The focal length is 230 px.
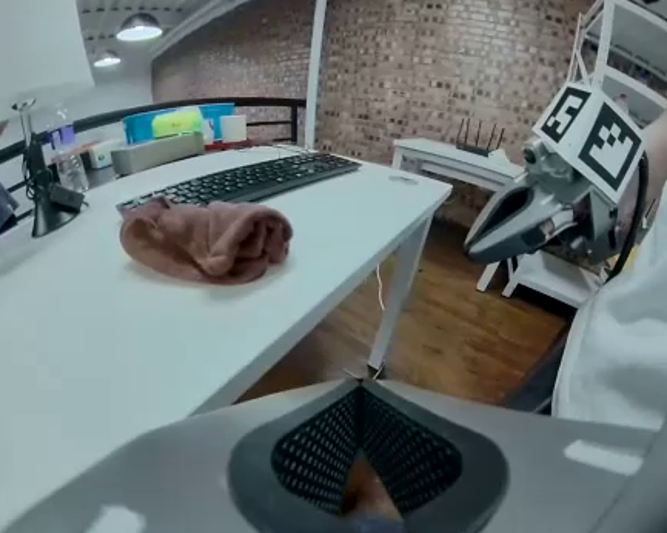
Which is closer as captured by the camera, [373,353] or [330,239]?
[330,239]

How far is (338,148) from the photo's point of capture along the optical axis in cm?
218.7

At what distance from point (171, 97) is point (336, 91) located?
401.3cm

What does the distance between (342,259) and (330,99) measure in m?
2.424

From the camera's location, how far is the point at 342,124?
2.041 meters

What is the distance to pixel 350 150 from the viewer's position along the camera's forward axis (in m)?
2.120

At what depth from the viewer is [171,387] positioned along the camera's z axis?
9.9 cm

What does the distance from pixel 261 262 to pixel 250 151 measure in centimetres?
49.8

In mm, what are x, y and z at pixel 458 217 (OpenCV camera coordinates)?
(1008, -399, 1708)

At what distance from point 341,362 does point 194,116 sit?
39.20 inches

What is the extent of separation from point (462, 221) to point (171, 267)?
196.1 centimetres

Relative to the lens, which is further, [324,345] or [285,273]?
[324,345]

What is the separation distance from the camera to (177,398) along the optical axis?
9.4 cm

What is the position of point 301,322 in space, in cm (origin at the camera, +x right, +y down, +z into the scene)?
(-2.1, 3.6, 14.5)

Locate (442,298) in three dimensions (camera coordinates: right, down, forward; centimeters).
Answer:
(61.6, 18.1, 122.0)

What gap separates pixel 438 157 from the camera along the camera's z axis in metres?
1.069

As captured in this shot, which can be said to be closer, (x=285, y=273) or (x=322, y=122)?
(x=285, y=273)

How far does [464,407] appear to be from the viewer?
70 millimetres

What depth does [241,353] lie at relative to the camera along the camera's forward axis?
0.119 m

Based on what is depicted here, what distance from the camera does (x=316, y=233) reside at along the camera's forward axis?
22.3cm

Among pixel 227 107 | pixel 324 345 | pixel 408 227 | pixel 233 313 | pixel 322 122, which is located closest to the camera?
pixel 233 313

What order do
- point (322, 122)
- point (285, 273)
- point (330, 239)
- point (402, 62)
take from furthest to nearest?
point (322, 122)
point (402, 62)
point (330, 239)
point (285, 273)

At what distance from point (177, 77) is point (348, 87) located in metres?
3.850
